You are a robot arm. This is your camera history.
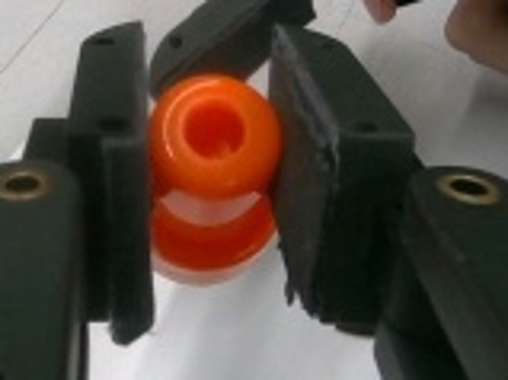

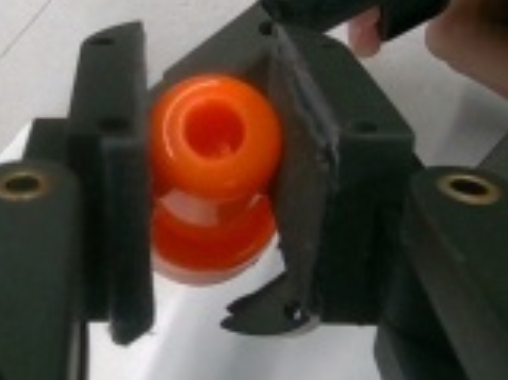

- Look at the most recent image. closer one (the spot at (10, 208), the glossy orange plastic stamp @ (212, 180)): The spot at (10, 208).
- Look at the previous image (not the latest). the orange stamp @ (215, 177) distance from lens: 0.10m.
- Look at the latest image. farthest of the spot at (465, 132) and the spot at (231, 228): The spot at (465, 132).
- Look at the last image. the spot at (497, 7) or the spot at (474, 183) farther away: The spot at (497, 7).
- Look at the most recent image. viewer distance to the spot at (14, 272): 0.06m.
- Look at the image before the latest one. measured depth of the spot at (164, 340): 0.18m.
